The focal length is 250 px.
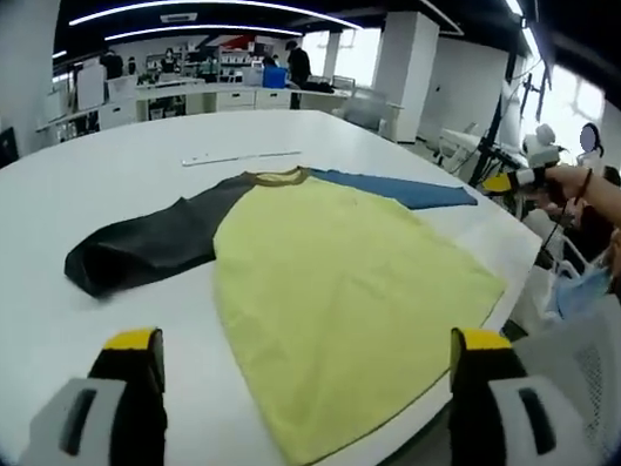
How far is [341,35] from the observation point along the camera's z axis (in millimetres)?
4628

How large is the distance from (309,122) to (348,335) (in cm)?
86.6

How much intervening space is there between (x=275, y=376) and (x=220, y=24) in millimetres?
6841

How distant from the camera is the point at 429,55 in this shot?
3.229 metres

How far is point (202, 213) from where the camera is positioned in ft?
1.113

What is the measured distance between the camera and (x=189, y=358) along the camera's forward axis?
17.8 cm

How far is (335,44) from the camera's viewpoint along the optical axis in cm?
483.8

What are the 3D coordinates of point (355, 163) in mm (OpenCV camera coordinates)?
(111, -171, 590)

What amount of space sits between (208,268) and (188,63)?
615.3cm

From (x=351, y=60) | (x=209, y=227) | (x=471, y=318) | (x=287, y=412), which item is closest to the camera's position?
(x=287, y=412)

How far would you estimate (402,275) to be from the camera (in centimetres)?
29.5

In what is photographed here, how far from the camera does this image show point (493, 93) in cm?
293.5

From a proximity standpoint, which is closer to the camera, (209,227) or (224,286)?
(224,286)

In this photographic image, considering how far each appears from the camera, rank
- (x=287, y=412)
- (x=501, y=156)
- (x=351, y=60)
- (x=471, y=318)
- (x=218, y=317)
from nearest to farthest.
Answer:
(x=287, y=412), (x=218, y=317), (x=471, y=318), (x=501, y=156), (x=351, y=60)

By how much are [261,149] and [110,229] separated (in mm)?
420

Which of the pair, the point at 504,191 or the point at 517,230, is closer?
the point at 504,191

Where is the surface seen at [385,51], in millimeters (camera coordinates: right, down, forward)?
(1397, -3311, 3476)

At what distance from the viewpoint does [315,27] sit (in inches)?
192.07

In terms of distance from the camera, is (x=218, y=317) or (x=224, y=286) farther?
(x=224, y=286)

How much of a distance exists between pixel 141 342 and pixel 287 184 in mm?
388

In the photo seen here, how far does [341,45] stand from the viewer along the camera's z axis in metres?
4.726

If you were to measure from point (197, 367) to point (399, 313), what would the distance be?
0.208 metres

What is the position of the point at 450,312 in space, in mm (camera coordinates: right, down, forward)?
(168, 96, 252)
